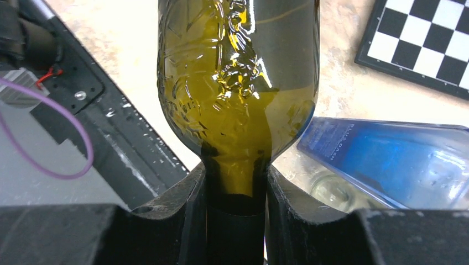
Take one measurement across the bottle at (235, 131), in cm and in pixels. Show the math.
True span: about 5.8 cm
Endpoints: (174, 131), (302, 131)
Span in pixels = 302 - 174 = 128 px
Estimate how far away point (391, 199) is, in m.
0.142
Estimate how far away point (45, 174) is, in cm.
37.5
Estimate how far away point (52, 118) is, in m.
0.367
